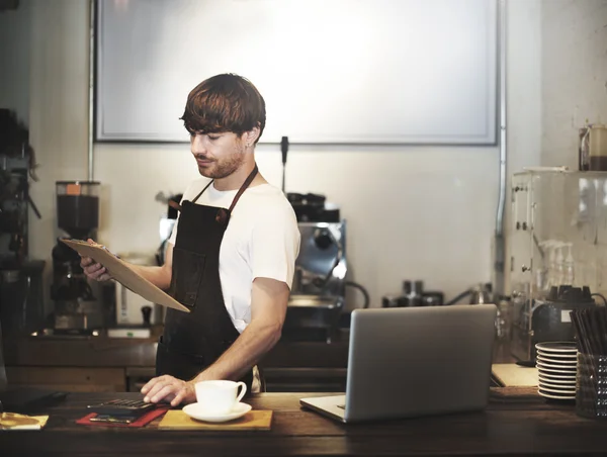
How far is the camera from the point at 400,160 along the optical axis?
4.40 m

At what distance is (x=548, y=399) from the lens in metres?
2.25

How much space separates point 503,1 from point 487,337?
2.72 metres

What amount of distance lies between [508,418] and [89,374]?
2304mm

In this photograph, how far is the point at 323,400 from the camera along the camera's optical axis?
214cm

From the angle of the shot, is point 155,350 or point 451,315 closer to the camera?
point 451,315

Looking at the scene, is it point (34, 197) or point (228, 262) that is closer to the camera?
point (228, 262)

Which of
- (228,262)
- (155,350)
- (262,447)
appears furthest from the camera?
(155,350)

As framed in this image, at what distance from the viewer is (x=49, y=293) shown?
4.29 metres

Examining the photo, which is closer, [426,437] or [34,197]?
[426,437]

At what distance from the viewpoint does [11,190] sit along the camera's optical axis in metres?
4.16

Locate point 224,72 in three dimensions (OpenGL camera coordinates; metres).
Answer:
(-0.40, 0.80, -4.32)

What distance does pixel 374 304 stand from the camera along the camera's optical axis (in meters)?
4.41

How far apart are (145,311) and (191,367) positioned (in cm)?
142

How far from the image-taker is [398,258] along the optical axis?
4414mm

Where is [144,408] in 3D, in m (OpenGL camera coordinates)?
(-0.38, -0.43, -2.02)

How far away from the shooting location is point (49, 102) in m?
4.33

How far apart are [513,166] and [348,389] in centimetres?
271

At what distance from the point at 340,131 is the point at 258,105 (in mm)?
1427

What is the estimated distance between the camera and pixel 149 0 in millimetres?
4336

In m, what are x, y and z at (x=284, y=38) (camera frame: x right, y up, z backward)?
(-0.10, 0.97, -4.33)

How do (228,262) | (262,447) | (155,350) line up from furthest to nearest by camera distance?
(155,350), (228,262), (262,447)

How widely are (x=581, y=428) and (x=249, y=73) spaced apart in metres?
2.83
